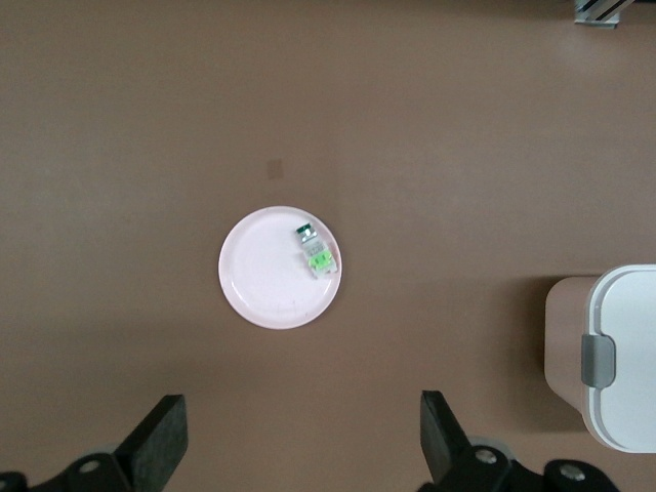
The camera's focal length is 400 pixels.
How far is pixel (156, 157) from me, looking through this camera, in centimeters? About 60.2 centimeters from the camera.
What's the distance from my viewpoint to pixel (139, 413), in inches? Around 23.9 inches.
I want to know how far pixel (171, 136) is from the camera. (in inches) It's 23.7 inches away.
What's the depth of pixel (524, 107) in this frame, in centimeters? The camera is 63.7 centimeters from pixel (524, 107).
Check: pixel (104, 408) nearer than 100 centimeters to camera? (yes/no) Yes
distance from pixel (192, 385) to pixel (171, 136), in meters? I'd say 0.384 meters.
